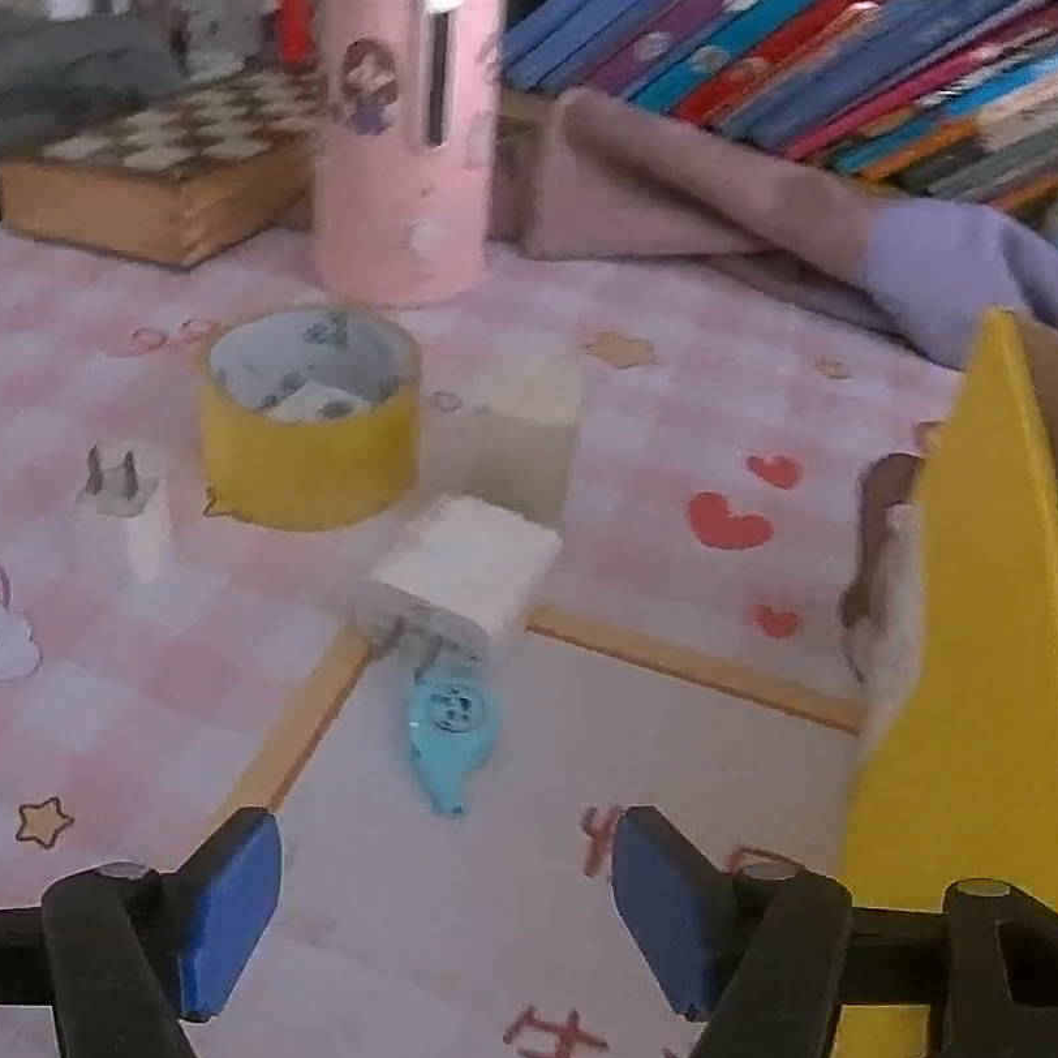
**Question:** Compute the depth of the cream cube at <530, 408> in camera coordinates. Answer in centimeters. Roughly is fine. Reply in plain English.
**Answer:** The cream cube at <530, 408> has a depth from the camera of 31 centimeters.

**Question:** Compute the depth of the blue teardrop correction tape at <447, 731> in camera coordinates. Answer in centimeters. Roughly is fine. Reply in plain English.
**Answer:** The blue teardrop correction tape at <447, 731> has a depth from the camera of 27 centimeters.

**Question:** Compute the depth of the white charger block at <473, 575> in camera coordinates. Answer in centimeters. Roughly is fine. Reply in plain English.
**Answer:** The white charger block at <473, 575> has a depth from the camera of 29 centimeters.

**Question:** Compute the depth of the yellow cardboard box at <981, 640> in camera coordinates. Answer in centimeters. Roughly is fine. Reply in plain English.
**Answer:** The yellow cardboard box at <981, 640> has a depth from the camera of 19 centimeters.

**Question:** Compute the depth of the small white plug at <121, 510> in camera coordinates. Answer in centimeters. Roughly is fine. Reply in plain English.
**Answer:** The small white plug at <121, 510> has a depth from the camera of 30 centimeters.

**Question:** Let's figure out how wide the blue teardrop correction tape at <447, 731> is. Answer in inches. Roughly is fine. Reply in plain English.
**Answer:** In reality, the blue teardrop correction tape at <447, 731> is 1 inch wide.

